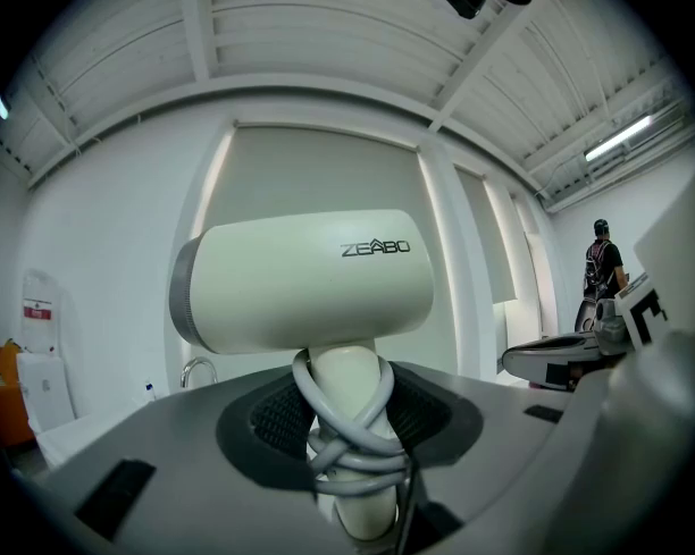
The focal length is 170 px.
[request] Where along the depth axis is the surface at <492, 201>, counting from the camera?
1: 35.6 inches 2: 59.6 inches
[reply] 2
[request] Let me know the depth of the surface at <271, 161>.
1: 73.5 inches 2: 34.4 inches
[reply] 2
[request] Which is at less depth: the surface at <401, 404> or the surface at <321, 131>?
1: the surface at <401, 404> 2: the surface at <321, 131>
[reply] 1
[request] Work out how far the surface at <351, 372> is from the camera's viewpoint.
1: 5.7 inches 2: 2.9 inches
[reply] 2
